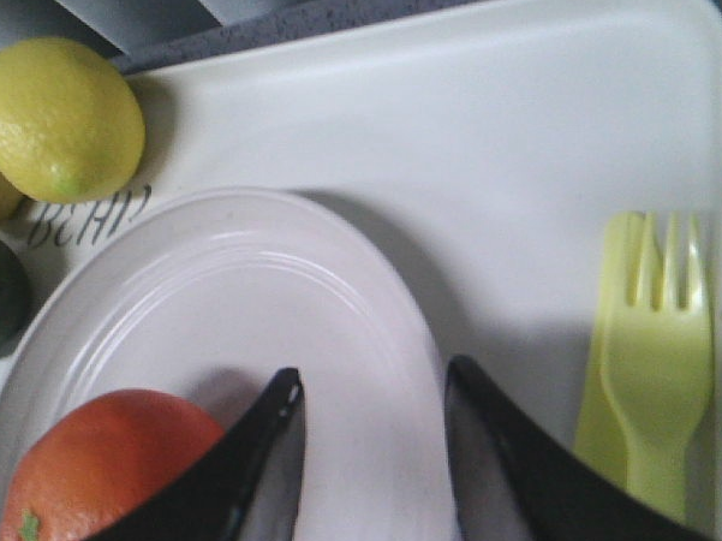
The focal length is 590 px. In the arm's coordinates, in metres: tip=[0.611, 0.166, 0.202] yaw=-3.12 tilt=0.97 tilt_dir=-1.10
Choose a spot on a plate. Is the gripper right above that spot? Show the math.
Plate: at (236, 285)
Spot straight below the gripper: (493, 440)
Error right in the picture ≈ -0.093 m
Error up in the picture ≈ 0.067 m
Picture right, in the arm's axes = (cos(yaw), sin(yaw)) = (cos(-3.12), sin(-3.12)) = (-1.000, -0.022)
Picture up, in the arm's axes = (-sin(yaw), cos(yaw)) = (0.022, -1.000)
Move = error right × picture right + error up × picture up = -0.093 × (-1.000, -0.022) + 0.067 × (0.022, -1.000) = (0.094, -0.065) m
New position = tip + move = (0.611, 0.166) + (0.094, -0.065) = (0.705, 0.101) m
Distance to move = √(0.094² + (-0.065)²) = 0.114 m
Lined up (within 0.02 m)? 0.114 ≥ 0.02, so no
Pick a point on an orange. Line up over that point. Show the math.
Orange: at (131, 439)
Spot straight below the gripper: (493, 440)
Error right in the picture ≈ -0.082 m
Error up in the picture ≈ 0.004 m
Picture right, in the arm's axes = (cos(yaw), sin(yaw)) = (cos(-3.12), sin(-3.12)) = (-1.000, -0.022)
Picture up, in the arm's axes = (-sin(yaw), cos(yaw)) = (0.022, -1.000)
Move = error right × picture right + error up × picture up = -0.082 × (-1.000, -0.022) + 0.004 × (0.022, -1.000) = (0.082, -0.002) m
New position = tip + move = (0.611, 0.166) + (0.082, -0.002) = (0.693, 0.164) m
Distance to move = √(0.082² + (-0.002)²) = 0.082 m
Already lined up (within 0.02 m)? 0.082 ≥ 0.02, so no
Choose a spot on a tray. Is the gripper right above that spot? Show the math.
Tray: at (478, 135)
Spot straight below the gripper: (493, 440)
Error right in the picture ≈ 0.009 m, ignoring height (the point only appears left of the landing spot because of the viewpoint)
Error up in the picture ≈ 0.097 m
Picture right, in the arm's axes = (cos(yaw), sin(yaw)) = (cos(-3.12), sin(-3.12)) = (-1.000, -0.022)
Picture up, in the arm's axes = (-sin(yaw), cos(yaw)) = (0.022, -1.000)
Move = error right × picture right + error up × picture up = 0.009 × (-1.000, -0.022) + 0.097 × (0.022, -1.000) = (-0.007, -0.097) m
New position = tip + move = (0.611, 0.166) + (-0.007, -0.097) = (0.604, 0.069) m
Distance to move = √((-0.007)² + (-0.097)²) = 0.097 m
Lined up (within 0.02 m)? 0.097 ≥ 0.02, so no
